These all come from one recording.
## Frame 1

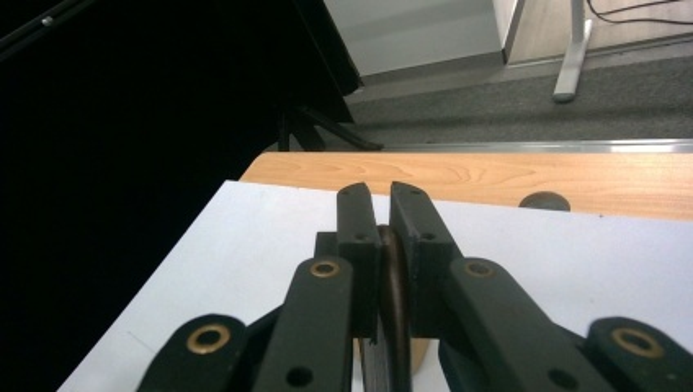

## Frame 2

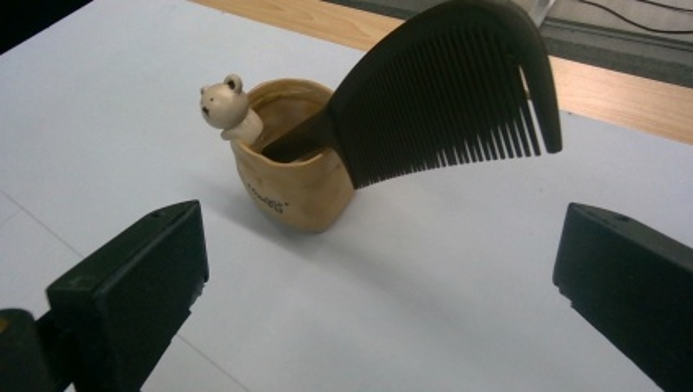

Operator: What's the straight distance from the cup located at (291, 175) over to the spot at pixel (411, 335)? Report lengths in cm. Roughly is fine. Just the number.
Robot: 12
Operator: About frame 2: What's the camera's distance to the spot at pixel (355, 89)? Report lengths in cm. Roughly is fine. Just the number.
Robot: 15
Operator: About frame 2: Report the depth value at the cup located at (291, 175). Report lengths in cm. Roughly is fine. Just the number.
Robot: 19
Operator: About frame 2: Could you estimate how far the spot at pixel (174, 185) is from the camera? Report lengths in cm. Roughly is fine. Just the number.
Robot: 29
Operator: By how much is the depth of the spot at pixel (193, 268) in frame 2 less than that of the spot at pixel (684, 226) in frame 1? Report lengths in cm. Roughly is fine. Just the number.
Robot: 21
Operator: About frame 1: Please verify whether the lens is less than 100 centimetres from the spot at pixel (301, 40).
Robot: no
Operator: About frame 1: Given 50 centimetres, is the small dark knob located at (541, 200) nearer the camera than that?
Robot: yes
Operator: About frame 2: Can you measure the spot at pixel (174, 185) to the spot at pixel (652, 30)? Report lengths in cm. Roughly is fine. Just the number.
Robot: 174
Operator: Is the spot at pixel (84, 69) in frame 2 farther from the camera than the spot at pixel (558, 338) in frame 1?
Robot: yes
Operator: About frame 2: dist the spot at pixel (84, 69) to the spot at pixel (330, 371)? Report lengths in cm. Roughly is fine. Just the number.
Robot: 42
